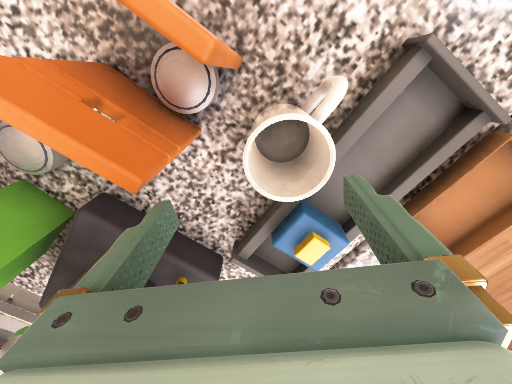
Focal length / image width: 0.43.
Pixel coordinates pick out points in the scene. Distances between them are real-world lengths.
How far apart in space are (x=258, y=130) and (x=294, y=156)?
0.100 m

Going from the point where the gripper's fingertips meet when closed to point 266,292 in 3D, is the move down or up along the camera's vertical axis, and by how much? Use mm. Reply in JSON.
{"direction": "down", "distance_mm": 19}

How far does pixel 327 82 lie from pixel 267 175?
0.305ft

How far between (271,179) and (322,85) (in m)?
0.093

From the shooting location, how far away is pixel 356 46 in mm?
214

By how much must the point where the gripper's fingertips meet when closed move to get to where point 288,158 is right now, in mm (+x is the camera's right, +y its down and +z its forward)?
(36, -43, 106)

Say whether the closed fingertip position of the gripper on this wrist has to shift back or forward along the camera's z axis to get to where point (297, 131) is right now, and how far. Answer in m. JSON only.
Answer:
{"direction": "forward", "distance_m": 0.092}

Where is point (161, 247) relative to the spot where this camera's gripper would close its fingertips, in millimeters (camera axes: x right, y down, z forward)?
(-54, 26, -19)

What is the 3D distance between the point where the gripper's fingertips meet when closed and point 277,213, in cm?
11.6

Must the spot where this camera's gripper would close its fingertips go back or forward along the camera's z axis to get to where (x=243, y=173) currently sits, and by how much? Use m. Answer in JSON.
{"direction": "forward", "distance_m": 0.122}

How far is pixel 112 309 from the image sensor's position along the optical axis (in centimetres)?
6.3

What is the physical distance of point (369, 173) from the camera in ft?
0.848

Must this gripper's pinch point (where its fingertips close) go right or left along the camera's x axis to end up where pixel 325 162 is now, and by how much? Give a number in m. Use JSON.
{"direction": "right", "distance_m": 0.056}

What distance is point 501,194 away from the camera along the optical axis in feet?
0.893

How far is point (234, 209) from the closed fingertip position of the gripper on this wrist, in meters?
0.148

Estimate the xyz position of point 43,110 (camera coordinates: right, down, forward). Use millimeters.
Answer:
(-112, -43, 123)

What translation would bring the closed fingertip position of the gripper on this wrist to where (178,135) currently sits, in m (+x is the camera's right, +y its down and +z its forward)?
(-0.067, -0.055, 0.049)

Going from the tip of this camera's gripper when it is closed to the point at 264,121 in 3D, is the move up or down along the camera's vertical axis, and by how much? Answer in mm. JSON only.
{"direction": "up", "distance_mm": 56}

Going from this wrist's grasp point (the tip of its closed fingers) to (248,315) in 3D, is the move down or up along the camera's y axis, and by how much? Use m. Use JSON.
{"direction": "down", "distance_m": 0.023}

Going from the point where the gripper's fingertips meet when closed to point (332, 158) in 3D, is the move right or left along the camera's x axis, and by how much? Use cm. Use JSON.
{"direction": "right", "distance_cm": 5.7}
